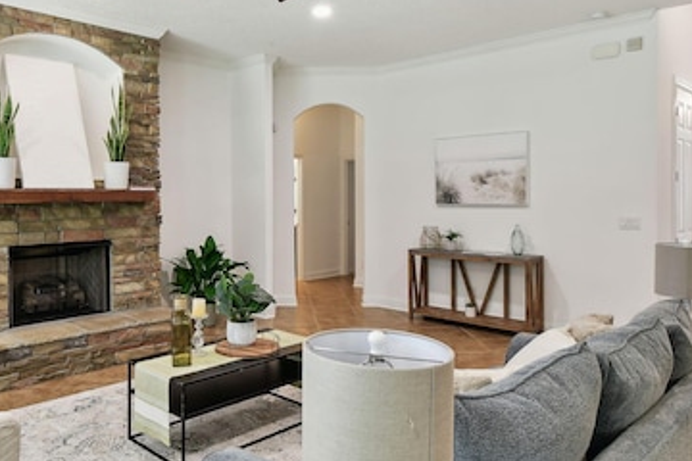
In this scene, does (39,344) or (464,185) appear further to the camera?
(464,185)

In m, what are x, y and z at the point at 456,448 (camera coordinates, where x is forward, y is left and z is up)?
(1.28, -0.23, -0.46)

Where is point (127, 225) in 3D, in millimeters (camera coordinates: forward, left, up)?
(5040, 2001, 43)

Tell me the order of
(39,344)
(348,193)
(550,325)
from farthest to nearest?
1. (348,193)
2. (550,325)
3. (39,344)

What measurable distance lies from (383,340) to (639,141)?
499 cm

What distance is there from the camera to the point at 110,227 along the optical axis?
491 cm

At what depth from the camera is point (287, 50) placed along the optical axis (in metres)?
6.10

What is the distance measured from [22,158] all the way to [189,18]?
1838 millimetres

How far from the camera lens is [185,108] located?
6.11 metres

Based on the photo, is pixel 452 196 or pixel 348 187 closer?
pixel 452 196

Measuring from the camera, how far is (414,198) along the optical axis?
22.4 ft

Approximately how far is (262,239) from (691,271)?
4.32m

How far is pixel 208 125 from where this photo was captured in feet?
20.8

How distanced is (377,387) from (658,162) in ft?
16.9

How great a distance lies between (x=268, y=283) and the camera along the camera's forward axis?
21.4 ft

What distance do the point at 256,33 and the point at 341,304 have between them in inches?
136

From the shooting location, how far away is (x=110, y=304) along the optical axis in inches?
195

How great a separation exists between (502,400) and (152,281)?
14.7 feet

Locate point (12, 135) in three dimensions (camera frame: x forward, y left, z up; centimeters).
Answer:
(416, 261, 74)

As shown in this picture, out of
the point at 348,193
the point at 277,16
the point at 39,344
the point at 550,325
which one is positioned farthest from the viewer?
the point at 348,193

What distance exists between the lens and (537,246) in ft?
19.6

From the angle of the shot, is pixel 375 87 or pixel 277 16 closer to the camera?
pixel 277 16

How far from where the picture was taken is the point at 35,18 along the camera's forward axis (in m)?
4.27
